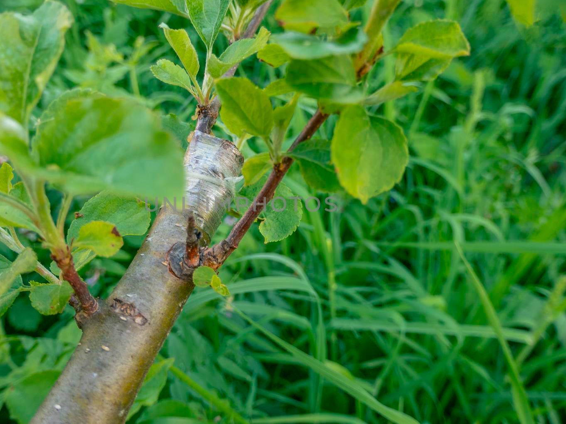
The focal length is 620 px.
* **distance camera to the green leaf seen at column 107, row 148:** 189 mm
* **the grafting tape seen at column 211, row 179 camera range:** 300 mm
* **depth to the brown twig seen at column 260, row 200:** 260 mm
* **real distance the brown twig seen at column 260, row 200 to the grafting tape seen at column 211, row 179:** 47 mm
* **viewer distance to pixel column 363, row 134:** 222 mm
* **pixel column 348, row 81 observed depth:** 217 mm
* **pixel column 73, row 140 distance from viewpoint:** 196 mm
